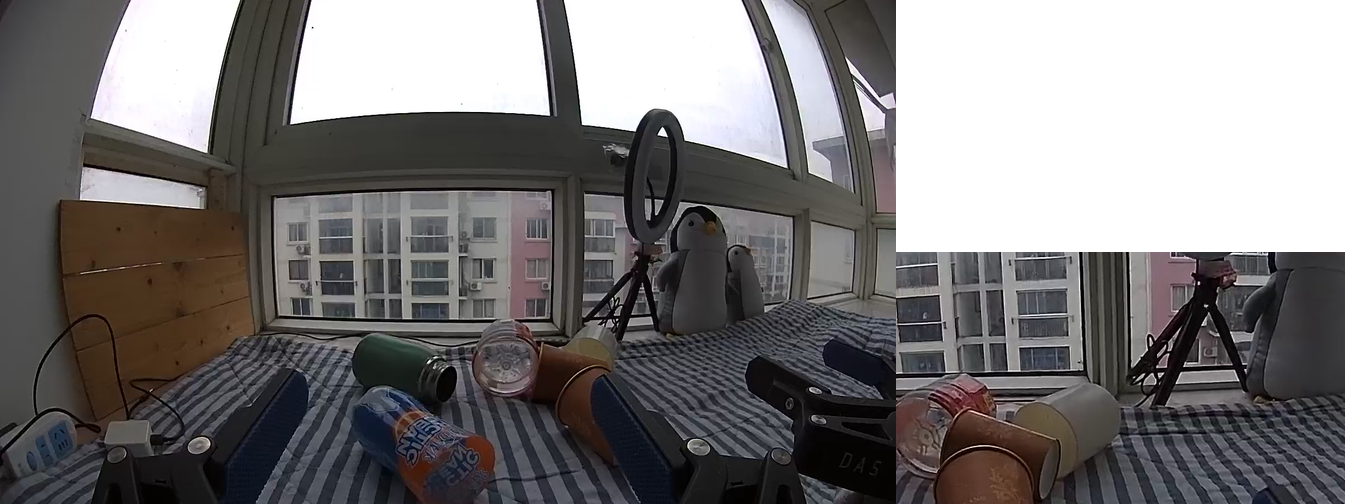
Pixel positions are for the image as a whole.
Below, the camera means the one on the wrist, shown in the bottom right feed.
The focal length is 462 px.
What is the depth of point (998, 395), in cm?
70.4
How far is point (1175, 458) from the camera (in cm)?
43.7
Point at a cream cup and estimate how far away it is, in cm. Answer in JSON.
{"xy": [1071, 429], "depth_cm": 39.5}
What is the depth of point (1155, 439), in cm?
48.8
